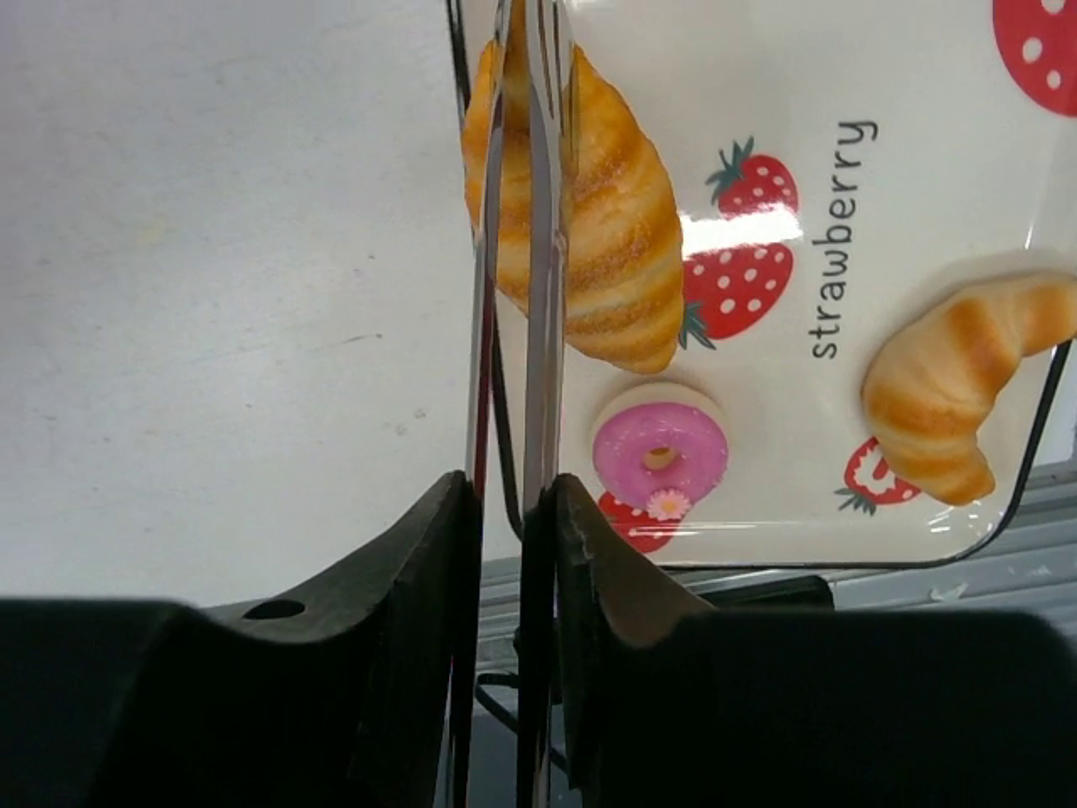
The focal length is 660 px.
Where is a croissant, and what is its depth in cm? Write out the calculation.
Position in the image: (936, 379)
Opposite edges: (904, 478), (1010, 277)
Span in the image = √((1010 - 904)² + (478 - 277)²) = 227 px
Actual span ≈ 10.0 cm
Depth = focal length × actual span / span in the image = 660 × 10.0 / 227 = 29.1 cm
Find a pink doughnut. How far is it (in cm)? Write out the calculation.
Position in the image: (685, 433)
Opposite edges: (611, 493), (716, 408)
Span in the image = √((716 - 611)² + (493 - 408)²) = 135 px
Actual span ≈ 6.6 cm
Depth = focal length × actual span / span in the image = 660 × 6.6 / 135 = 32.3 cm
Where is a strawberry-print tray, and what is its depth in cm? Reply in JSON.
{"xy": [869, 155], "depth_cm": 27.8}
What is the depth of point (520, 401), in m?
0.338
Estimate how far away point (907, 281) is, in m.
0.302
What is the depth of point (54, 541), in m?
0.425
